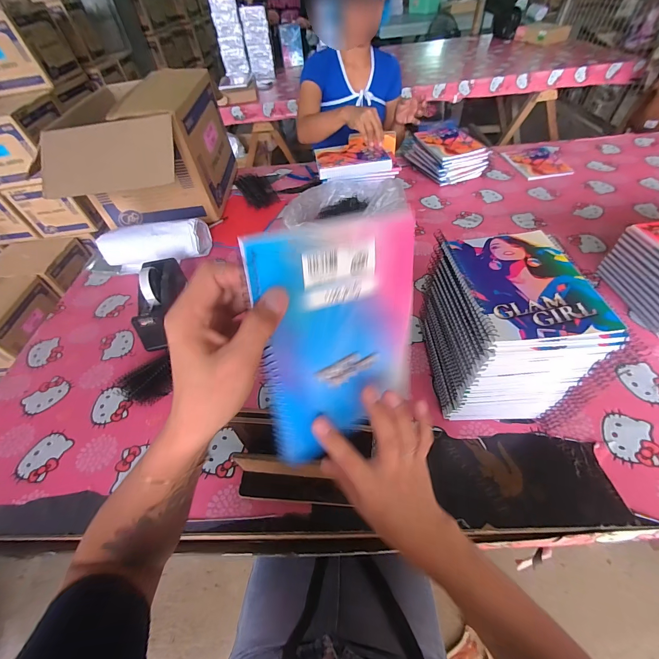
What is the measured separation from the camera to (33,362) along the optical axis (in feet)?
2.267

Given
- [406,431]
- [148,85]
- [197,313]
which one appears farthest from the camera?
[148,85]

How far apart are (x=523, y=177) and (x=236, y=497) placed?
124.0 centimetres

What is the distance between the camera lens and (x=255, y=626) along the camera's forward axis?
520mm

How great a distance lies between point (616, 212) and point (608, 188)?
138 millimetres

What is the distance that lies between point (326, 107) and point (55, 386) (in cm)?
123.3

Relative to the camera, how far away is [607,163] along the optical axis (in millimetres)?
1083

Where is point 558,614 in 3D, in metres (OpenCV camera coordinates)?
(0.761, 0.949, 1.050)

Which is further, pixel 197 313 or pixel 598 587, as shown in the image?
pixel 598 587

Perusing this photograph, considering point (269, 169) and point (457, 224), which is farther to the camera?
point (269, 169)

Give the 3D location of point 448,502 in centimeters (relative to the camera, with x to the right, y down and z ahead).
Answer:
(17.3, 25.1, 45.8)

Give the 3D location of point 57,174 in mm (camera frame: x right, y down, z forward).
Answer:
(-692, -392, 812)

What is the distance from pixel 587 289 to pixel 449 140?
0.892 metres

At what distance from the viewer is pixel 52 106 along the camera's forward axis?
1861 millimetres

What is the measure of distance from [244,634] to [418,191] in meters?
1.179

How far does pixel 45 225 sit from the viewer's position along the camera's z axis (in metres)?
2.104

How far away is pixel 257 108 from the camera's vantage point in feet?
6.684

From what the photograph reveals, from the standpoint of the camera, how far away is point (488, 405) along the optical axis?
49.4 centimetres

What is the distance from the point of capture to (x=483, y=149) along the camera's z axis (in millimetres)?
1034

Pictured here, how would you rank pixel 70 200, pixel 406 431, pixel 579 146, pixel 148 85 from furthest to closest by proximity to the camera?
pixel 70 200 → pixel 579 146 → pixel 148 85 → pixel 406 431

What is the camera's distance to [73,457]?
1.799 feet

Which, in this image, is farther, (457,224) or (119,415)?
(457,224)

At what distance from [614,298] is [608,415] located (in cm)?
31.4
